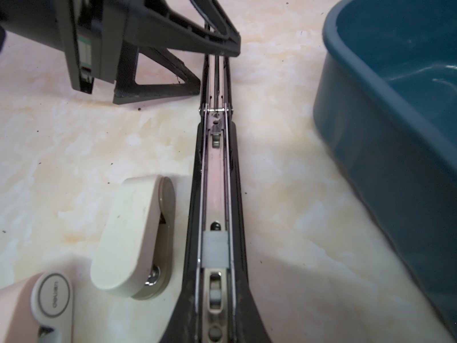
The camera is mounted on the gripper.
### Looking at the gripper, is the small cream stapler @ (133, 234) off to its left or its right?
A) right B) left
B

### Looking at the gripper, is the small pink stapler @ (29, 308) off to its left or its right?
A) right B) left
B

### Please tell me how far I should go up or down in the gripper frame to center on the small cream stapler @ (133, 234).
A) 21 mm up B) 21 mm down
A

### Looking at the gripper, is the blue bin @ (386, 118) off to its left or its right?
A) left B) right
B

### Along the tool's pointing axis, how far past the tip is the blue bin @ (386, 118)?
16 mm.

